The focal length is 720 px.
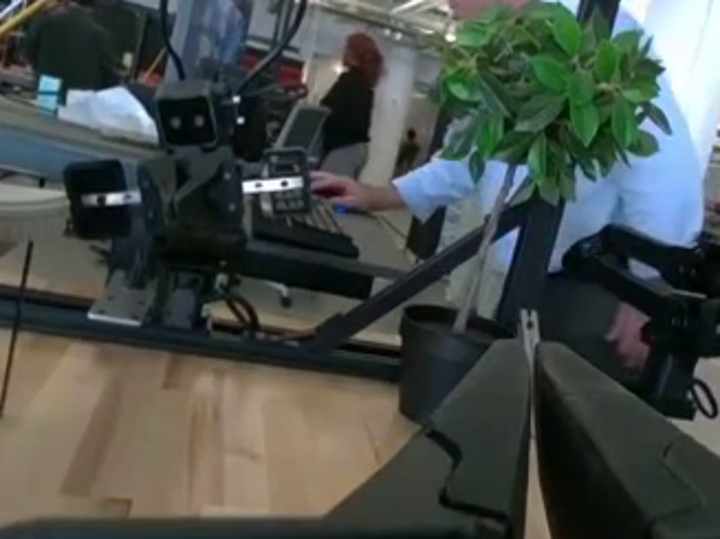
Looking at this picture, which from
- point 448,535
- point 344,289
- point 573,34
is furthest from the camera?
point 344,289

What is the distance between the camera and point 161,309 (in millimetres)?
718

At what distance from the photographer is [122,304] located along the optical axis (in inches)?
28.07

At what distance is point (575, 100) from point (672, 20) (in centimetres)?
308.5

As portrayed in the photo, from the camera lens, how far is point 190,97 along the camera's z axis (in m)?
0.571

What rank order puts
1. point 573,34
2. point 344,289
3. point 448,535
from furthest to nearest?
point 344,289, point 573,34, point 448,535

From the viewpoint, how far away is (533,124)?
59.3 centimetres

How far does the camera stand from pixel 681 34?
3.153 m

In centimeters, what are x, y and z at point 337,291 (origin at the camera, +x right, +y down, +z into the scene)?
(-2.2, 2.5, 85.4)

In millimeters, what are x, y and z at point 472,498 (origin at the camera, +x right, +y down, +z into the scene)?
(10, 19, 60)

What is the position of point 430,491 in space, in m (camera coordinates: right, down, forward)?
(0.006, 0.019, 0.062)

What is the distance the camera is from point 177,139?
0.579m

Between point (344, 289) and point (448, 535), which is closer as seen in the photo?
point (448, 535)

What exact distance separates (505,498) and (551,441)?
1.08 inches

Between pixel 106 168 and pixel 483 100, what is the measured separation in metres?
0.314

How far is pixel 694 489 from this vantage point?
5.9cm

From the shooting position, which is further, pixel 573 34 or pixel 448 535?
pixel 573 34

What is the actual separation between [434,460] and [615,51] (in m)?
0.577

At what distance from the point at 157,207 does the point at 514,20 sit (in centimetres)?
34.1

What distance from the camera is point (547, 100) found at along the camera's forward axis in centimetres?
58.6

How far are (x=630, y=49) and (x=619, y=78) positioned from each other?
27 millimetres

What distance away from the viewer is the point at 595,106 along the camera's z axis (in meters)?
0.576
